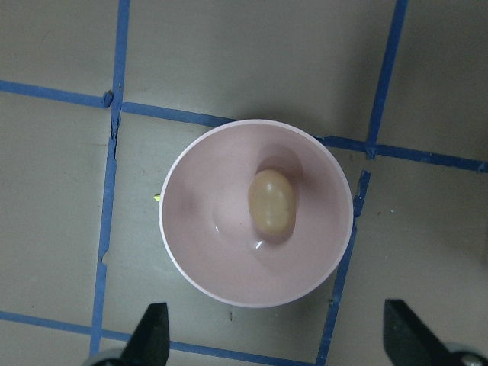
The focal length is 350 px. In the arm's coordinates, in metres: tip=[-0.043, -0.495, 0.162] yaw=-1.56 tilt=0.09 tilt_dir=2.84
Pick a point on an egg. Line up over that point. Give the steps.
Egg: pixel (271, 196)
Spot straight below the gripper: (265, 221)
Gap right in the image ≈ 0.004 m
Gap up in the image ≈ 0.022 m
Image right, in the arm's axes = (cos(yaw), sin(yaw)) = (cos(-1.56), sin(-1.56)) = (0.011, -1.000)
Image up, in the arm's axes = (-sin(yaw), cos(yaw)) = (1.000, 0.011)
Move = gap right · image right + gap up · image up = 0.004 · (0.011, -1.000) + 0.022 · (1.000, 0.011) = (0.022, -0.004) m
New position = tip + move = (-0.043, -0.495) + (0.022, -0.004) = (-0.021, -0.499) m
Length of the move = √(0.022² + (-0.004)²) = 0.022 m
Already lined up (within 0.02 m)? 0.022 ≥ 0.02, so no
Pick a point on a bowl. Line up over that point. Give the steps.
Bowl: pixel (246, 268)
Spot straight below the gripper: (265, 221)
Gap right in the image ≈ -0.018 m
Gap up in the image ≈ -0.048 m
Image right, in the arm's axes = (cos(yaw), sin(yaw)) = (cos(-1.56), sin(-1.56)) = (0.011, -1.000)
Image up, in the arm's axes = (-sin(yaw), cos(yaw)) = (1.000, 0.011)
Move = gap right · image right + gap up · image up = -0.018 · (0.011, -1.000) + (-0.048) · (1.000, 0.011) = (-0.048, 0.017) m
New position = tip + move = (-0.043, -0.495) + (-0.048, 0.017) = (-0.091, -0.478) m
Length of the move = √((-0.048)² + 0.017²) = 0.051 m
Already lined up (within 0.02 m)? 0.051 ≥ 0.02, so no
